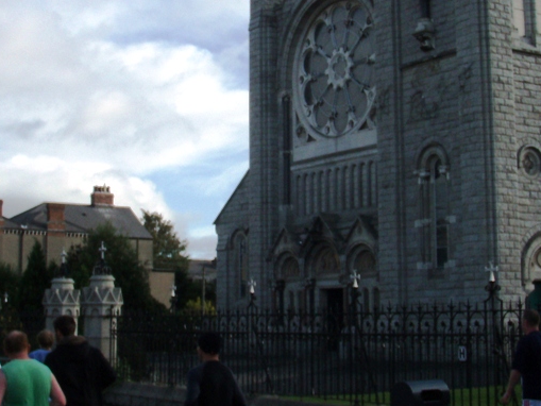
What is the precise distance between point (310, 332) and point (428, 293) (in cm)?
1811

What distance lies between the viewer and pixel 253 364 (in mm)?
17305

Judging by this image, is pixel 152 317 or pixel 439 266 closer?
pixel 152 317

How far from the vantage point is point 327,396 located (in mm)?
16677

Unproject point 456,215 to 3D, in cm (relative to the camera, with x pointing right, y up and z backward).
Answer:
(607, -39, -3177)

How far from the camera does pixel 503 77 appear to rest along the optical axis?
3129 cm

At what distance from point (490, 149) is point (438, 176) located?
2.75 m

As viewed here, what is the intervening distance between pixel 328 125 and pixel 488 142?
10589 millimetres

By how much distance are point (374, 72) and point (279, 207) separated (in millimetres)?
7622

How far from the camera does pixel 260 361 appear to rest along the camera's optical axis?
16.8 m

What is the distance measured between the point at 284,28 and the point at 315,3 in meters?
2.28

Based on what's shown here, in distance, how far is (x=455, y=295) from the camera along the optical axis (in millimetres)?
31481

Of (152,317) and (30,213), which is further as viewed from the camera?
(30,213)

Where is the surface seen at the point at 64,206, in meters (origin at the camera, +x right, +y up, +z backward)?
(-14.88, -0.27, -69.39)

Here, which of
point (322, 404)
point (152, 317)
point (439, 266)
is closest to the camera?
point (322, 404)

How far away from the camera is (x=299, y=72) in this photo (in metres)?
42.1

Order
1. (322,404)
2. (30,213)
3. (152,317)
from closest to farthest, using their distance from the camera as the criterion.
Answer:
1. (322,404)
2. (152,317)
3. (30,213)

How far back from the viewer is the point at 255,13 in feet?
142

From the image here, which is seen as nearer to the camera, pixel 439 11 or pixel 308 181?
pixel 439 11

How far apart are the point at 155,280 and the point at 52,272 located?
23860 millimetres

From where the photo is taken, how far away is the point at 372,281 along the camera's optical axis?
3638 centimetres

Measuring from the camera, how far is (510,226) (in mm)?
30750

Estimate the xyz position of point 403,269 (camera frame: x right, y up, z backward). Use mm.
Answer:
(4591, -2285, -33704)
